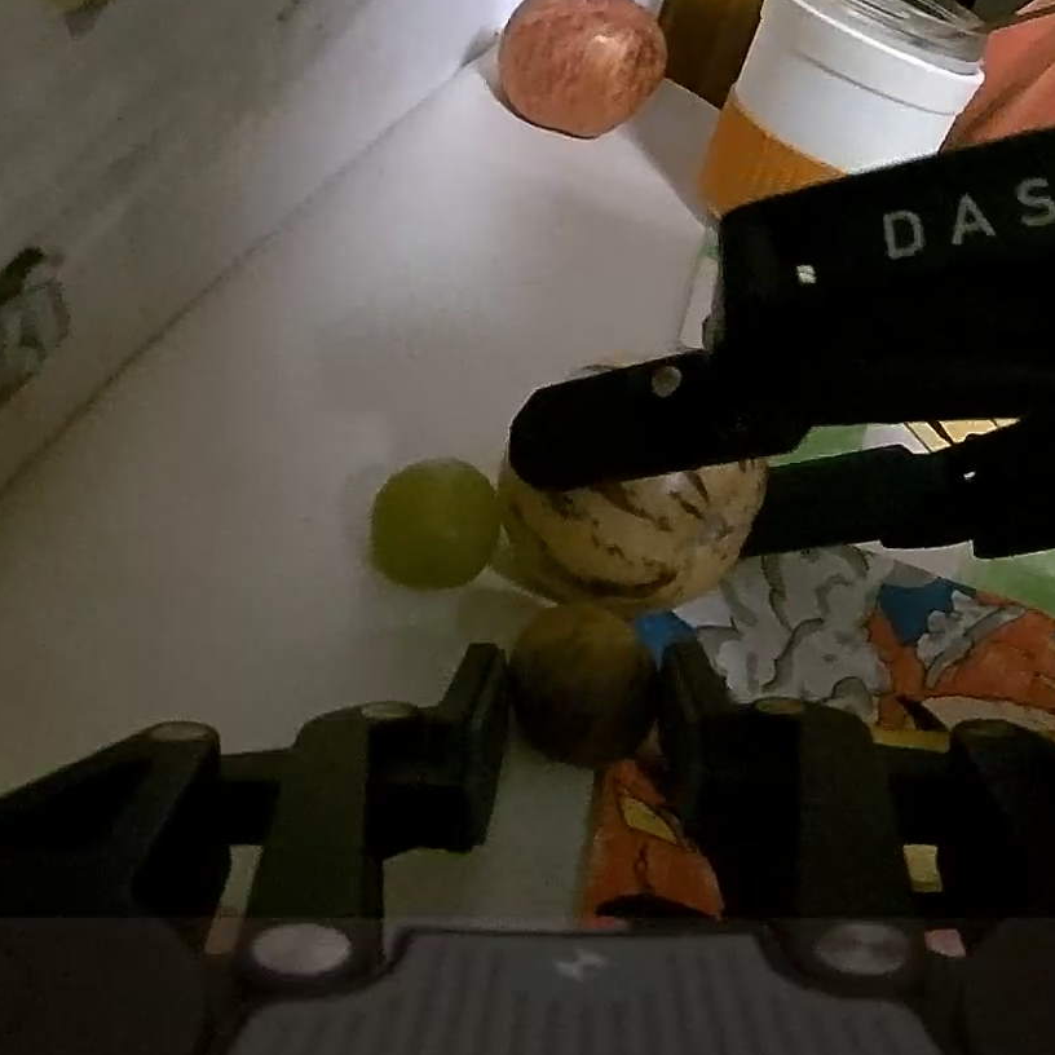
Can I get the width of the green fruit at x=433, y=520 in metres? About 0.025 metres.
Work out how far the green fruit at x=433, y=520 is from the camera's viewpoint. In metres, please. About 0.174 metres.
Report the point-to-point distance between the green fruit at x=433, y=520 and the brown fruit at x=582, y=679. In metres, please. About 0.043 metres.
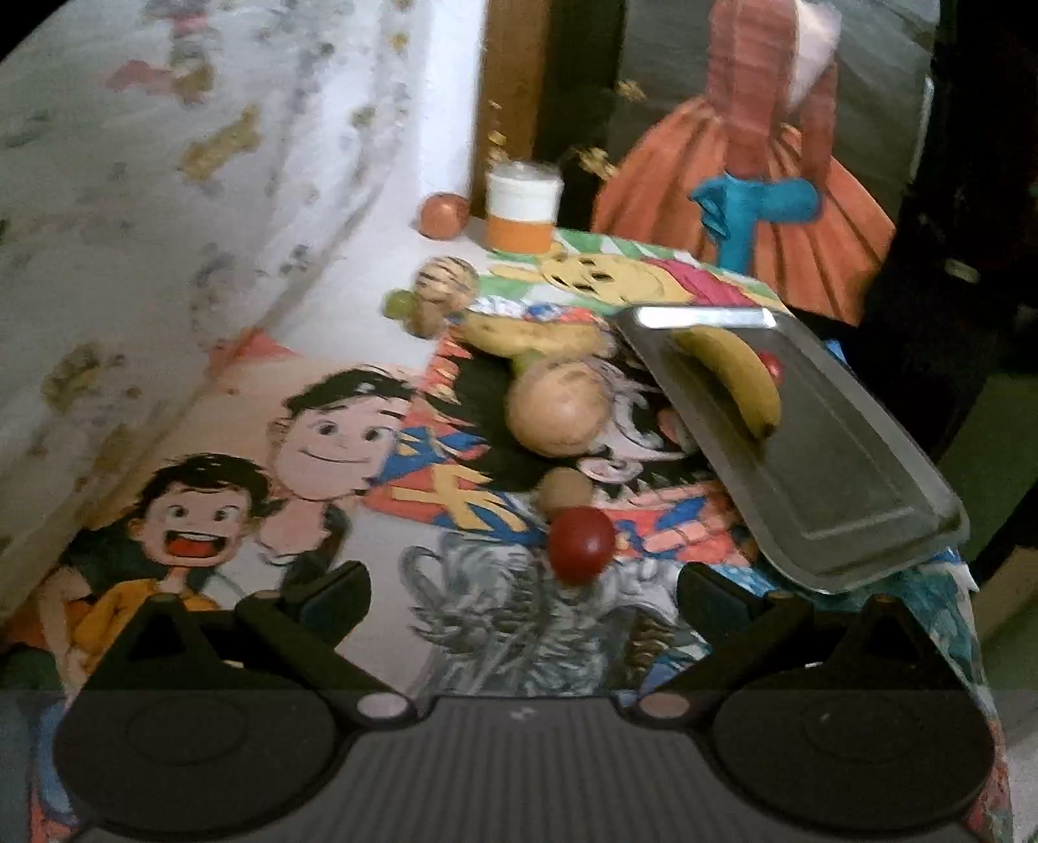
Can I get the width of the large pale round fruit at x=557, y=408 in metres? About 0.052 metres.
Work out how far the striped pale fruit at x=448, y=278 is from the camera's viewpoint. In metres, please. About 0.347 metres.
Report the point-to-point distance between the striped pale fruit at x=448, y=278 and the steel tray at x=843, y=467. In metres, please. About 0.317 metres.
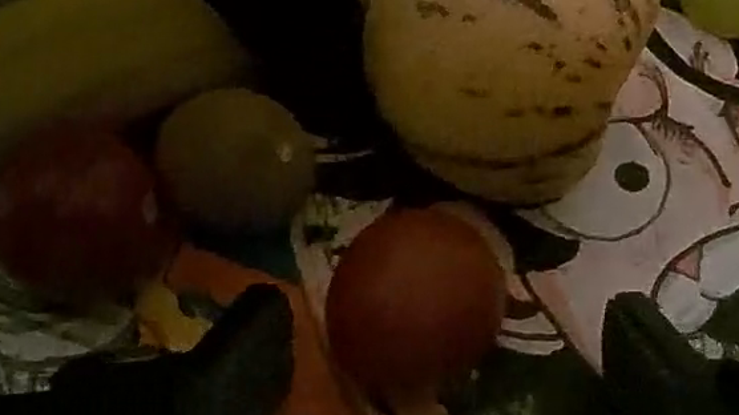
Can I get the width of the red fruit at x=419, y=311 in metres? About 0.031 metres.
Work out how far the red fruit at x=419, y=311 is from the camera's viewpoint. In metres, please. About 0.149 metres.
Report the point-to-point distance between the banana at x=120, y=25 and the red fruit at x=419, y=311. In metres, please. About 0.071 metres.
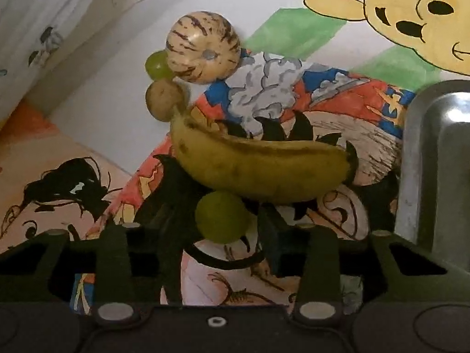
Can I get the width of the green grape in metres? About 0.026 metres.
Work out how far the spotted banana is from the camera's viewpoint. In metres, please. About 0.155 metres.
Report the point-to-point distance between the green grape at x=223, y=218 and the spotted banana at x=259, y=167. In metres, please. About 0.029 metres.
